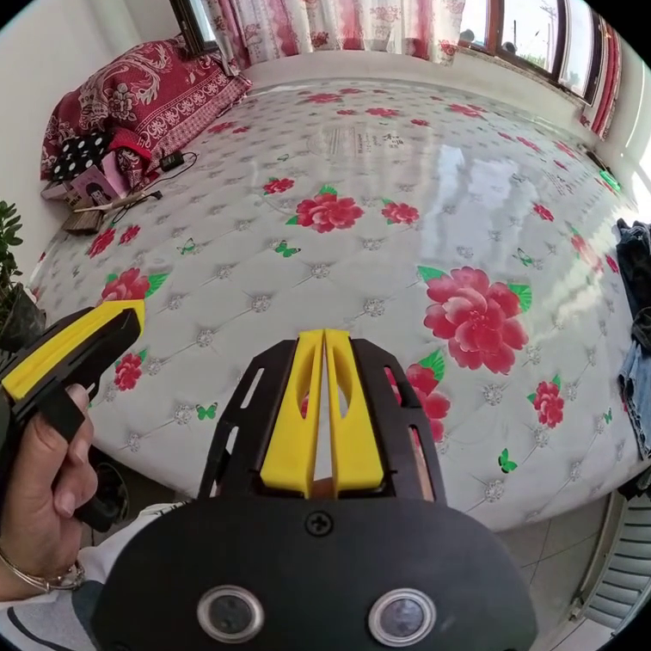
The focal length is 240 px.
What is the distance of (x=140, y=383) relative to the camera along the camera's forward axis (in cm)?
38.3

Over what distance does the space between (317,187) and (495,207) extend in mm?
504

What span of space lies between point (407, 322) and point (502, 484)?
0.318 meters

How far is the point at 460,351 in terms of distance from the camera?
0.376 metres

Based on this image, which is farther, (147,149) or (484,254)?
(147,149)

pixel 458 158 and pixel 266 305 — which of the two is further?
pixel 458 158

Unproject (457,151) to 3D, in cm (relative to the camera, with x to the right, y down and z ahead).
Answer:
(49.8, -64.2, 68.6)

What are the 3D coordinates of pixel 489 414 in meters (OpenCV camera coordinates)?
(0.269, 0.139, 0.324)

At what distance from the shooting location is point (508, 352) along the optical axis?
36.6 centimetres

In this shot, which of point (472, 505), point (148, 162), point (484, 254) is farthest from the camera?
point (148, 162)

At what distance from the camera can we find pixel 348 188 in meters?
0.589

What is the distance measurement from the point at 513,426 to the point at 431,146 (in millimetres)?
908

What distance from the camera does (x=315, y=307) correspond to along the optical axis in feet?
1.420

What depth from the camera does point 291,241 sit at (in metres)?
0.512

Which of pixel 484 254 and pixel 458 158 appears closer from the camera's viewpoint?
pixel 484 254

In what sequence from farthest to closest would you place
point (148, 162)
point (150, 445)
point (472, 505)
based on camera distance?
point (148, 162), point (150, 445), point (472, 505)

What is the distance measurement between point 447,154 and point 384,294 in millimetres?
683

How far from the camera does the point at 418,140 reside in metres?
0.723

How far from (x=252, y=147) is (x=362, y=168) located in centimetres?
47.6

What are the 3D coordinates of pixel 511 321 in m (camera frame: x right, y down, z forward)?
(0.362, -0.012, 0.391)

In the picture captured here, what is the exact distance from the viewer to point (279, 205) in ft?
1.891

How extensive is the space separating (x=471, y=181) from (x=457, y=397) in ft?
2.148

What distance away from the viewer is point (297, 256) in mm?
490
